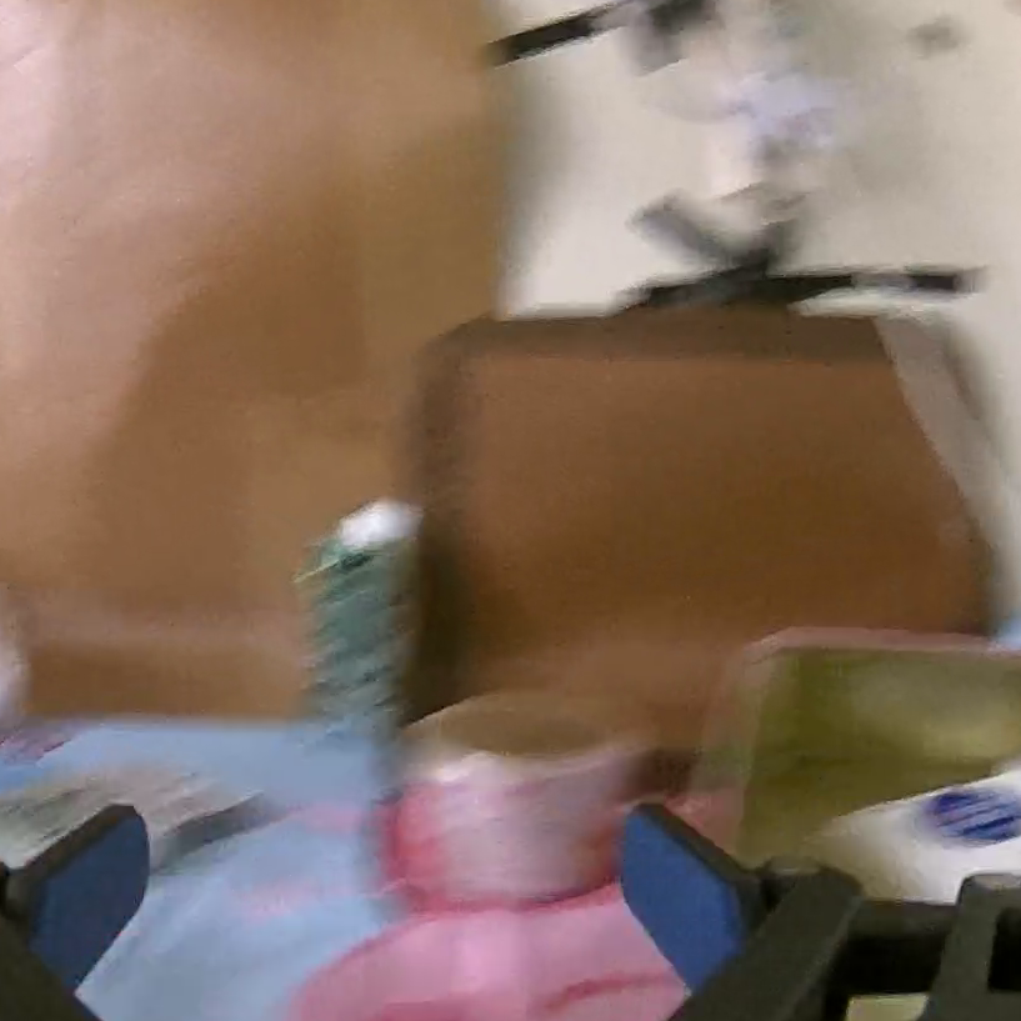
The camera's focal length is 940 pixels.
Question: Could you work out the distance between the blue oval label located at (x=992, y=816) and the green carton located at (x=361, y=610) (centimeters)?
Answer: 33.1 cm

Question: Estimate the green carton's real width, not how big it looks in the image. Answer in centimeters.
Answer: 6.4 cm

Question: Which one's further back, the green carton or the blue oval label?
Answer: the green carton

Question: depth from camera for the pink tub
Answer in centimeters.
Answer: 31.5 cm

Question: wondering how long the green carton is
Answer in centimeters.
Answer: 11.6 cm

